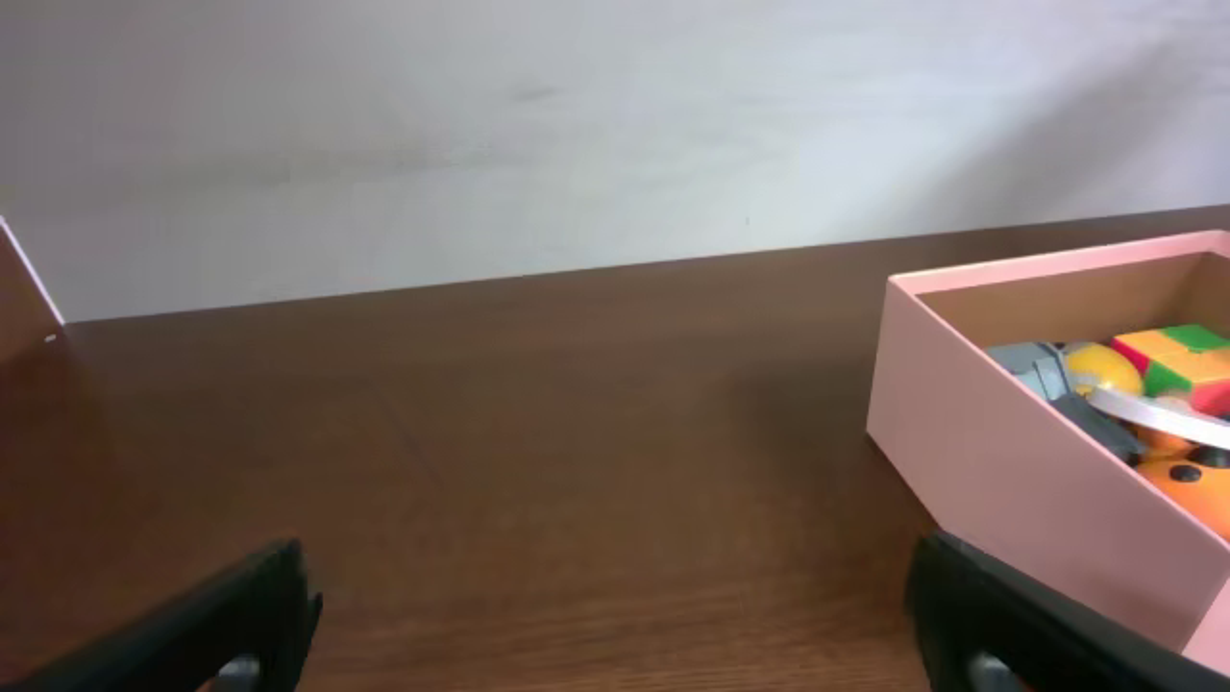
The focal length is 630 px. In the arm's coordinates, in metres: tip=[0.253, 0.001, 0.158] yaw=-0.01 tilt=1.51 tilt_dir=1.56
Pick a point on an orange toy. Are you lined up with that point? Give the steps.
Orange toy: at (1194, 479)
Spot straight below the gripper: below the image
Offset right in the image ≈ 0.208 m
Offset up in the image ≈ 0.109 m
Image right, in the arm's axes = (cos(yaw), sin(yaw)) = (cos(-0.01), sin(-0.01)) = (1.000, -0.010)
Image up, in the arm's axes = (-sin(yaw), cos(yaw)) = (0.010, 1.000)
Move = offset right × image right + offset up × image up = 0.208 × (1.000, -0.010) + 0.109 × (0.010, 1.000) = (0.209, 0.107) m
Goal = tip + move = (0.253, 0.001) + (0.209, 0.107) = (0.462, 0.108) m
Distance to move = √(0.209² + 0.107²) = 0.235 m
Lined up (within 0.02 m)? 0.235 ≥ 0.02, so no
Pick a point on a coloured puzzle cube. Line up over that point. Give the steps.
Coloured puzzle cube: at (1177, 354)
Spot straight below the gripper: below the image
Offset right in the image ≈ 0.287 m
Offset up in the image ≈ 0.214 m
Image right, in the arm's axes = (cos(yaw), sin(yaw)) = (cos(-0.01), sin(-0.01)) = (1.000, -0.010)
Image up, in the arm's axes = (-sin(yaw), cos(yaw)) = (0.010, 1.000)
Move = offset right × image right + offset up × image up = 0.287 × (1.000, -0.010) + 0.214 × (0.010, 1.000) = (0.289, 0.211) m
Goal = tip + move = (0.253, 0.001) + (0.289, 0.211) = (0.542, 0.212) m
Distance to move = √(0.289² + 0.211²) = 0.358 m
Lined up before the move (within 0.02 m)? 0.358 ≥ 0.02, so no
